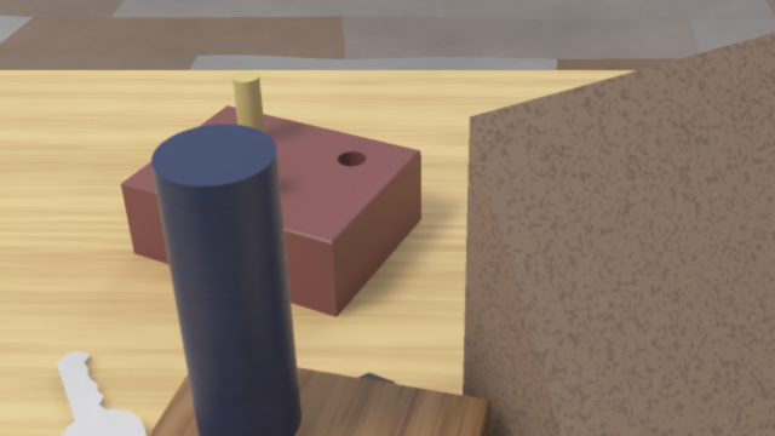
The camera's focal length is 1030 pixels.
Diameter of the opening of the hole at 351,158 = 9 millimeters
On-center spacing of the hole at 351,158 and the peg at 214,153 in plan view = 107 millimeters
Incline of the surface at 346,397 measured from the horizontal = 0 degrees
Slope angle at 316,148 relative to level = 0 degrees
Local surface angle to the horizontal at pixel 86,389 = 0 degrees
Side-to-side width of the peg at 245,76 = 8 millimeters
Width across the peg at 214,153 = 22 millimeters
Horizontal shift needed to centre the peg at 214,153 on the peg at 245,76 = 118 millimeters
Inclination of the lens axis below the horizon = 34 degrees
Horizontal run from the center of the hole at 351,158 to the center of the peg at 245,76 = 33 millimeters
